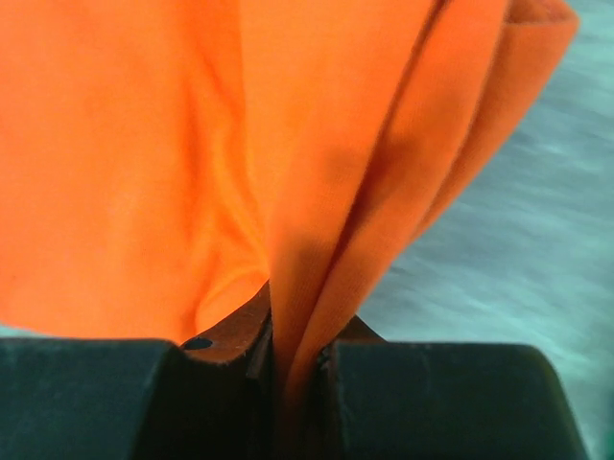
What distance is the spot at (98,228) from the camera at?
18.5 cm.

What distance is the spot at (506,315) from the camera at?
20.6 cm.

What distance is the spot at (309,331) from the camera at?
8.4 cm.

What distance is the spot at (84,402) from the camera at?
3.0 cm.

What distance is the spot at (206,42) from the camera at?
14.5 cm.

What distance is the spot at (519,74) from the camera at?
12.6 cm.

